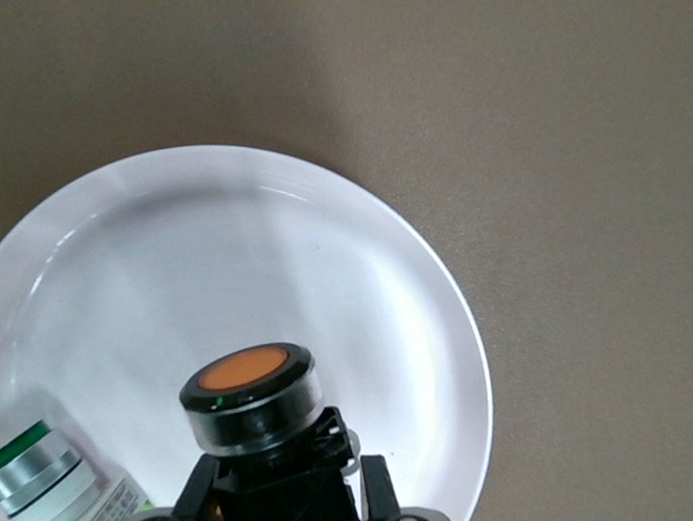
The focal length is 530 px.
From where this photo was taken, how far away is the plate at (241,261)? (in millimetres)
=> 186 millimetres
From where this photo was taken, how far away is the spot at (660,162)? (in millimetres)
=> 191 millimetres
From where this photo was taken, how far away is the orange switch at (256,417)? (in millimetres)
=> 121 millimetres
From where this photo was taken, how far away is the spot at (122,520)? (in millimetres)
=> 179 millimetres
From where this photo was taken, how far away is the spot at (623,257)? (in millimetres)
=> 194 millimetres
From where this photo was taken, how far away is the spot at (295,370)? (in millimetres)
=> 131 millimetres
